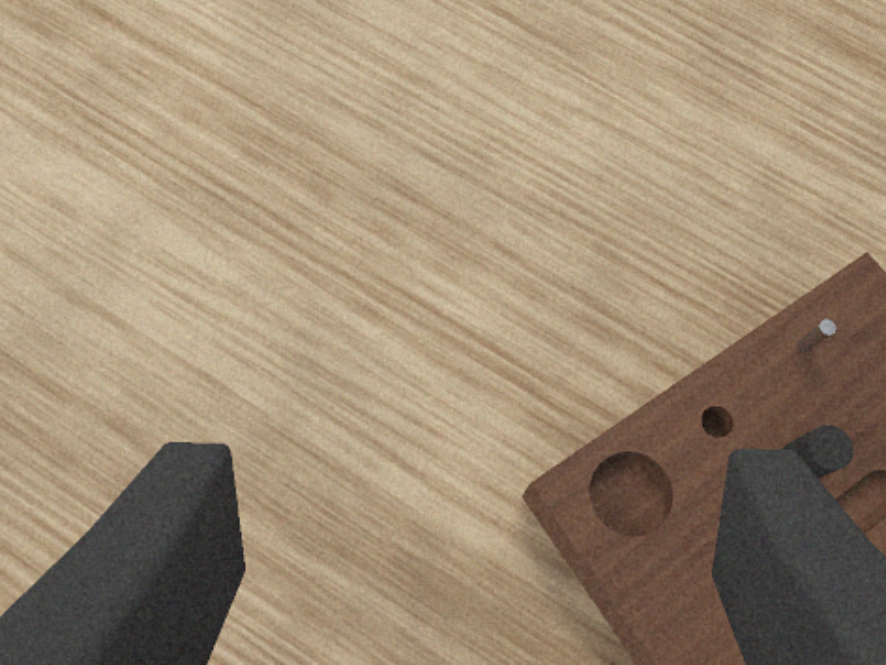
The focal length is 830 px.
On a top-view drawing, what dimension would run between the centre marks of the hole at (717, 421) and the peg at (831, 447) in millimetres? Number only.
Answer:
32
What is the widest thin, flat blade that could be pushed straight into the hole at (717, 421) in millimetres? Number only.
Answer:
12
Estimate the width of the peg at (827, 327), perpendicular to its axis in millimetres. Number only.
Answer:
6
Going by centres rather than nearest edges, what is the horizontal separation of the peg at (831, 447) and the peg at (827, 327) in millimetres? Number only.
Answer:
45
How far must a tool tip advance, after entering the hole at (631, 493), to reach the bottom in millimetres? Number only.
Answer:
9
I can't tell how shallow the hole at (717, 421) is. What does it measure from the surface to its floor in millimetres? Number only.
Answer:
10
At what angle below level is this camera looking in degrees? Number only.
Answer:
70
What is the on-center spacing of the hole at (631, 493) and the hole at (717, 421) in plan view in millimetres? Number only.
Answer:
42
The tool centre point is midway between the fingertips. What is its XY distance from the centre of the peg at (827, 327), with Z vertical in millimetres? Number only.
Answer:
158
